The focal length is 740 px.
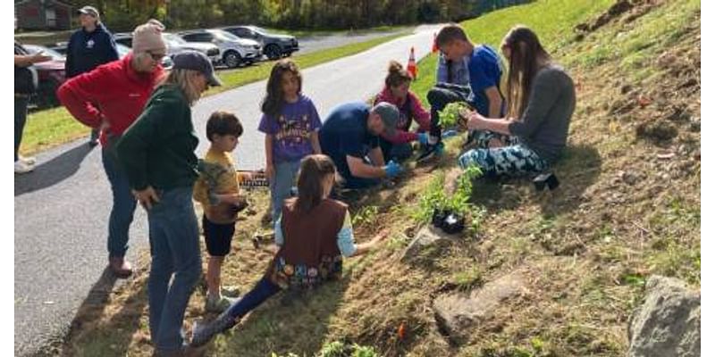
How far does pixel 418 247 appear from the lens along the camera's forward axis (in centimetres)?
482

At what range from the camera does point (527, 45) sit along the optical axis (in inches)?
213

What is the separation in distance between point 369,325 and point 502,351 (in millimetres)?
997

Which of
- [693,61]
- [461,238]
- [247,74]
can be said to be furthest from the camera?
[247,74]

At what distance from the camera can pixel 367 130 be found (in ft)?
21.6

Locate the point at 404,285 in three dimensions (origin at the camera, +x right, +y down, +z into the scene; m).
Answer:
(0.29, 0.66, 4.58)

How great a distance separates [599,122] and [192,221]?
3.35 meters

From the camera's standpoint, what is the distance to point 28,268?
6289mm

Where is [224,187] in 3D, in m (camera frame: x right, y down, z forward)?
(-0.93, 0.07, 5.19)

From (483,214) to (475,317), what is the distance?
3.84 ft

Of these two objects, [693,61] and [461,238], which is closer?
[461,238]

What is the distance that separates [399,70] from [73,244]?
354cm

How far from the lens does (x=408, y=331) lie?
417 cm

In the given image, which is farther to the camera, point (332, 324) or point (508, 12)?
point (508, 12)

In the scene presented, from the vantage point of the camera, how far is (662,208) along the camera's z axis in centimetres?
428

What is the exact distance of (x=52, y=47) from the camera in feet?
83.7

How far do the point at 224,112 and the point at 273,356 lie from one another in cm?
187

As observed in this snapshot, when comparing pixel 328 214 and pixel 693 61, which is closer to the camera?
pixel 328 214

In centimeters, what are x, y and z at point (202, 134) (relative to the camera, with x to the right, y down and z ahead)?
(-250, -71, 1191)

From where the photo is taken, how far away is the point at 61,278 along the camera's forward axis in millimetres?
6062

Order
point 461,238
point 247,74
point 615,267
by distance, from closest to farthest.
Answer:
point 615,267
point 461,238
point 247,74

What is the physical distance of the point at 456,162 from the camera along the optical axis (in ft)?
22.3

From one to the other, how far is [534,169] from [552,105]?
477mm
